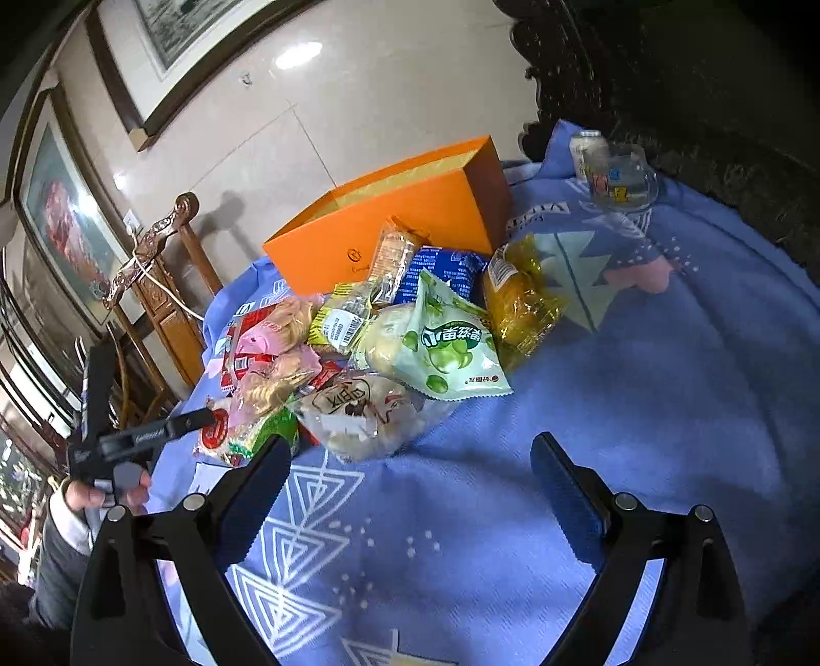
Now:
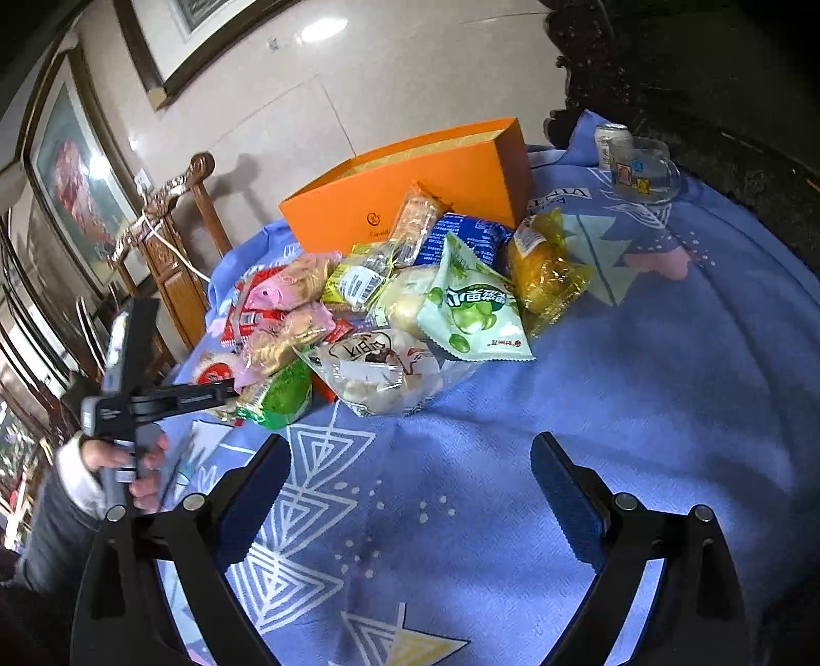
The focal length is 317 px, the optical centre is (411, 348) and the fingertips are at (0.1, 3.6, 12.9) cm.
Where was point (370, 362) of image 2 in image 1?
[348, 415]
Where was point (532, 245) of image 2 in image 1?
[504, 277]
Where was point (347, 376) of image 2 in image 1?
[328, 428]
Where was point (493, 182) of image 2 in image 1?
[467, 209]
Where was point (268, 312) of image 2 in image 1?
[259, 356]
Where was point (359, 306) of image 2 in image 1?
[342, 349]
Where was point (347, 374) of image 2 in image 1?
[328, 426]
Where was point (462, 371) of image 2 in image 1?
[440, 412]
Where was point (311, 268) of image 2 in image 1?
[295, 312]
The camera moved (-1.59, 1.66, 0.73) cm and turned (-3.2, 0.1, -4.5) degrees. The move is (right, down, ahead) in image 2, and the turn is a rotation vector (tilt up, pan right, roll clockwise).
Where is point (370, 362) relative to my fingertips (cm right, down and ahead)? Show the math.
Same point in image 1: (348, 415)
Lens distortion: small
With the camera's turn undone = (348, 415) rotated by (3.2, -0.1, 4.5) degrees = (344, 392)
Disparity in y = 392 - 362 = 30 px
Pixels from centre = 392 - 348 = 44 px
Depth = (focal length * move down - pixels from centre * move ahead) / disparity = (317 * 1.66 - 44 * 0.73) / 30 = (526.22 - 32.12) / 30 = 494.1 / 30 = 16.5 cm
Right of the camera = (x - centre x) * depth / focal length = (370 - 411) * 16.5 / 317 = -2.1 cm
Down from the camera = (y - centre y) * depth / focal length = (362 - 348) * 16.5 / 317 = 0.7 cm
Offset = (right, down, depth) - fingertips = (-2.1, 0.7, 16.5) - (0.1, 3.6, 12.9) = (-2.2, -2.9, 3.6) cm
Would the fingertips close on that exact spot? no
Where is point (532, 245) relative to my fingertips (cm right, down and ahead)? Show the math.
Same point in image 1: (504, 277)
Lens distortion: too large to triangulate
Depth: about 21.2 cm
Right of the camera: about 8.9 cm
Down from the camera: about -7.6 cm
Offset = (right, down, depth) - fingertips = (8.9, -7.6, 21.2) - (0.1, 3.6, 12.9) = (8.8, -11.2, 8.3) cm
Would the fingertips close on that exact spot? no
